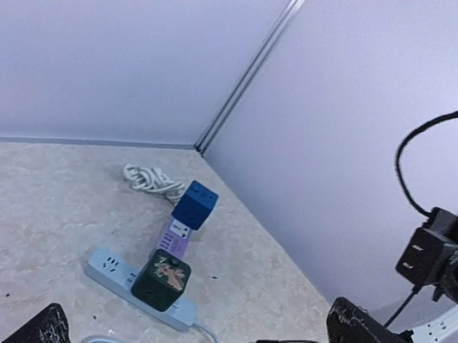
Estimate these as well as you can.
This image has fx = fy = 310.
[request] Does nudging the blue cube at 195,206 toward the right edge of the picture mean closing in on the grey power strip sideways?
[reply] no
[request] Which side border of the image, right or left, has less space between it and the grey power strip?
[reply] left
